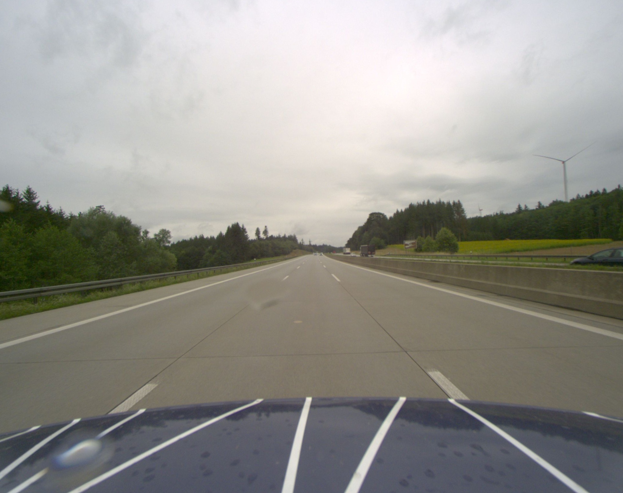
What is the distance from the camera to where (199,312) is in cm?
863

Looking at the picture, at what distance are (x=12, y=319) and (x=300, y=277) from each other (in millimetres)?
15019

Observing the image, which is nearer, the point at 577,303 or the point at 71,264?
the point at 577,303

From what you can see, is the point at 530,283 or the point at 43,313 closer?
the point at 530,283

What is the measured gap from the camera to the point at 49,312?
9242 mm

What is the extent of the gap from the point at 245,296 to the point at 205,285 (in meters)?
6.78

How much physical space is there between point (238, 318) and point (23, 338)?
480 cm

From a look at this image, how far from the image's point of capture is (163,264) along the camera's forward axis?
48449 mm

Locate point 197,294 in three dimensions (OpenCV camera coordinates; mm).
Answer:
(-5339, 2264, 12901)

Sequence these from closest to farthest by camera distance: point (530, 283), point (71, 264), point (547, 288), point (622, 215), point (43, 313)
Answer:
point (547, 288) < point (530, 283) < point (43, 313) < point (71, 264) < point (622, 215)

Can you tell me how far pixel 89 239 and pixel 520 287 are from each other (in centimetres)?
5269

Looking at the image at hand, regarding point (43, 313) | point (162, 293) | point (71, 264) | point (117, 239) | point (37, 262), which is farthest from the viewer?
point (117, 239)

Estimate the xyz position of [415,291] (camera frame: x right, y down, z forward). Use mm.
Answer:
(4302, 1890, 11452)

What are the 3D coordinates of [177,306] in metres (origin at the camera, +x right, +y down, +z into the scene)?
(-4.78, 2.16, 9.80)

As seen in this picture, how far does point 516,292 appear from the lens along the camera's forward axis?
28.8 feet

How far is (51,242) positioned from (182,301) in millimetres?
27378

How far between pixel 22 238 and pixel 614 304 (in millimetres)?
41421

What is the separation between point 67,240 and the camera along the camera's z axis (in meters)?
29.5

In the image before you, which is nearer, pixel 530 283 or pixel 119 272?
pixel 530 283

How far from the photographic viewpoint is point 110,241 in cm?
4074

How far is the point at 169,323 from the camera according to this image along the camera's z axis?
23.6 feet

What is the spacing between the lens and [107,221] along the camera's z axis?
41.6 m

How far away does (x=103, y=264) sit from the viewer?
39.3 metres
